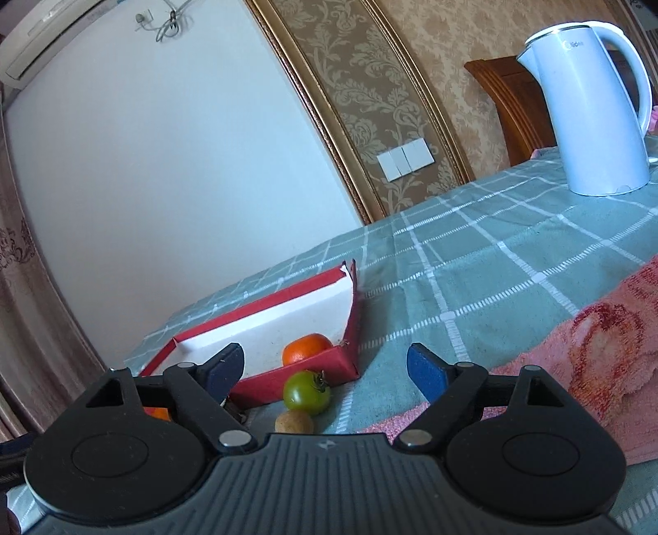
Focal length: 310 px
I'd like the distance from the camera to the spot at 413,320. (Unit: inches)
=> 10.4 inches.
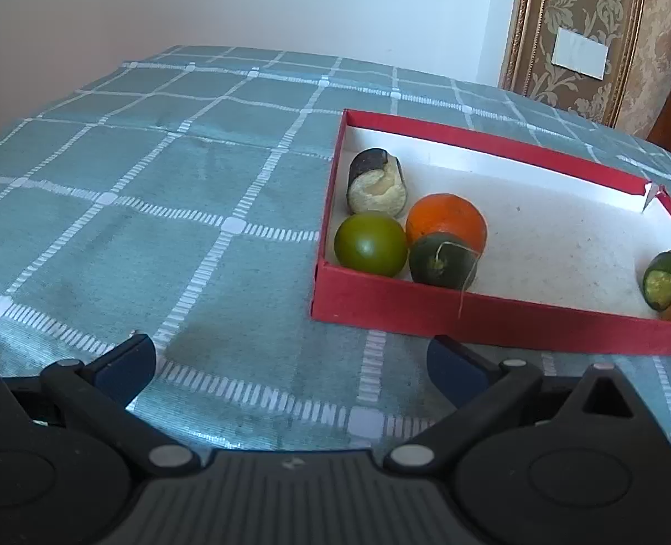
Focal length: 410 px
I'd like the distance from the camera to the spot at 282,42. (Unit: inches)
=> 29.3 inches.
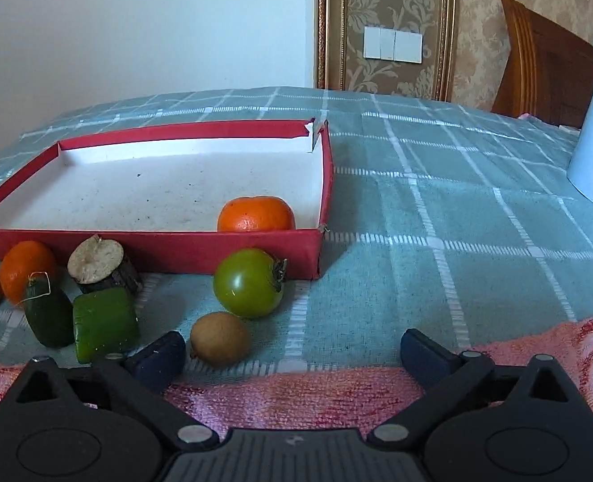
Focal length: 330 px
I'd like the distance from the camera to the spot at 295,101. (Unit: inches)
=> 20.4 inches.
